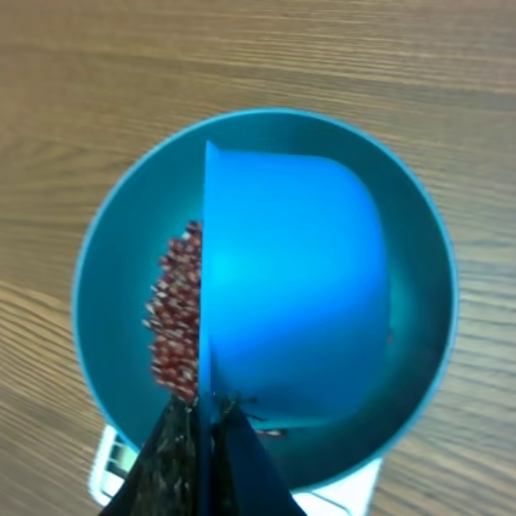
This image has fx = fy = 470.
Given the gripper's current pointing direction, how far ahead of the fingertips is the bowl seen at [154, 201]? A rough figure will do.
7in
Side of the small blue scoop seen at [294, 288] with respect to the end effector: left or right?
right
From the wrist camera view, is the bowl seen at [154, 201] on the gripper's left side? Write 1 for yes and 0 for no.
1
